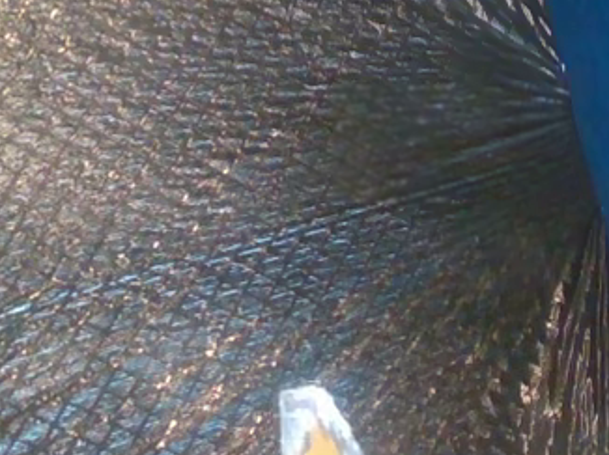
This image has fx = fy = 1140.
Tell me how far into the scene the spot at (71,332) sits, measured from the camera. 39.6 cm
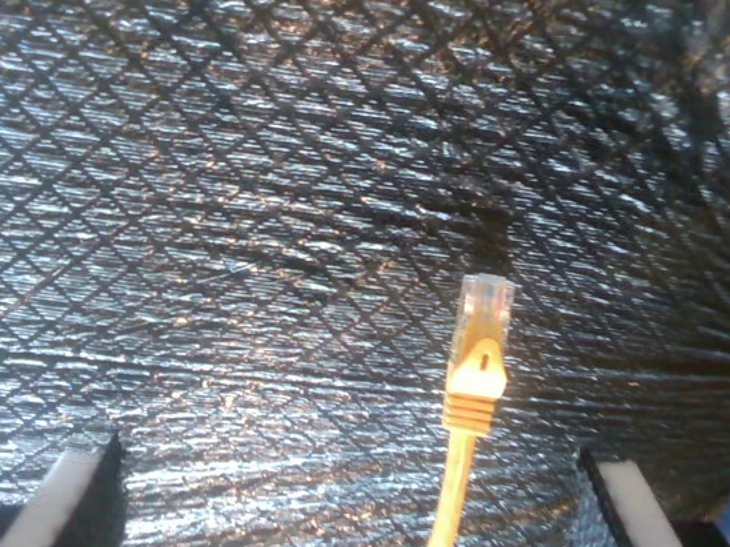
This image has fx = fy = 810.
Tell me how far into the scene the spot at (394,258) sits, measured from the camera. 19.4 cm
